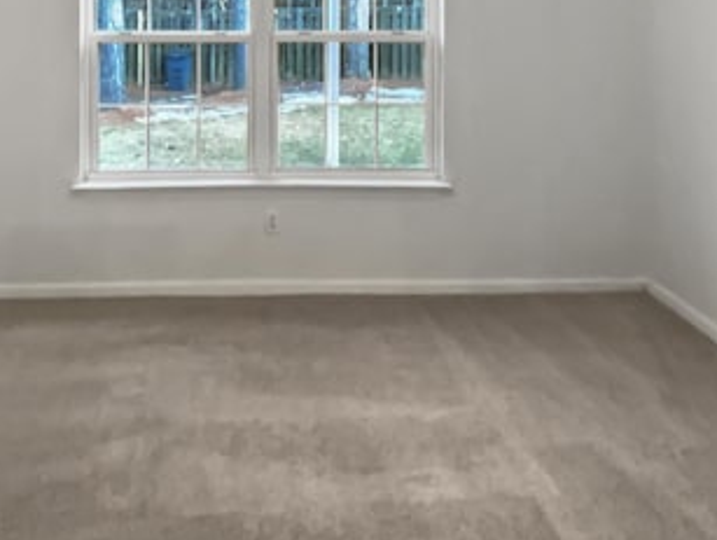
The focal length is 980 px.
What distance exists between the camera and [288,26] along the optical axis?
5040 mm

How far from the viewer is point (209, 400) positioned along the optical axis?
3.58 m

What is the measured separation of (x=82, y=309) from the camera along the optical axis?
474 cm

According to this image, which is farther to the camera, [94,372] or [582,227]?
[582,227]

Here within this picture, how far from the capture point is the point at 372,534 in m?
2.64

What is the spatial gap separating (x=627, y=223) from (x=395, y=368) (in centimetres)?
190

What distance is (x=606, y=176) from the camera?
524cm

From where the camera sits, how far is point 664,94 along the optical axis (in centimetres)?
496

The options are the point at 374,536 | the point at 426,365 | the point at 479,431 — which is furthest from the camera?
the point at 426,365

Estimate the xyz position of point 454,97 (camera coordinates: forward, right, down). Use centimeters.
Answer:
(509, 49, -89)

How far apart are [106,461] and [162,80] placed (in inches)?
99.6

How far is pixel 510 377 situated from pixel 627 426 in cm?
58

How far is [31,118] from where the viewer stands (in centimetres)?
480

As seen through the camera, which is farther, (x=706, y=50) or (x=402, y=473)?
(x=706, y=50)

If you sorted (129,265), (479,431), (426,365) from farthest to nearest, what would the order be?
(129,265) → (426,365) → (479,431)

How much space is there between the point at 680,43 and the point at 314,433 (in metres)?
2.73

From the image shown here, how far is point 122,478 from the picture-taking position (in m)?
2.93

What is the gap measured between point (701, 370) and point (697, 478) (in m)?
1.09

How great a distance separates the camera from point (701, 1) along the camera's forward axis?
452 cm

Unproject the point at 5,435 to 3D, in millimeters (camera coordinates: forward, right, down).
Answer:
(3217, -1186, 558)

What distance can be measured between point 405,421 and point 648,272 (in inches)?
92.2

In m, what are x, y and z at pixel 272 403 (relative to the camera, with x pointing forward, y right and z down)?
(3.58, -0.32, 0.48)

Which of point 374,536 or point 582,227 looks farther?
point 582,227
